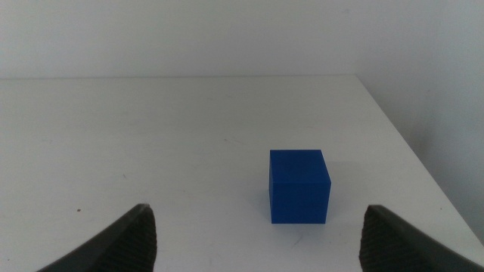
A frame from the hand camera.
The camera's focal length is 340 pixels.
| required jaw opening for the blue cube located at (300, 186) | 5.2 cm. |
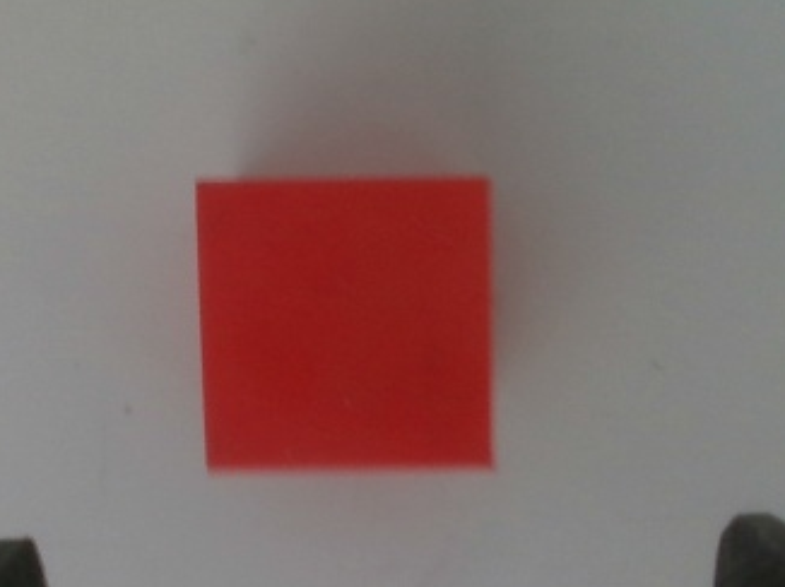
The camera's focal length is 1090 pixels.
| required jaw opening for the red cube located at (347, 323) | 4.8 cm. |
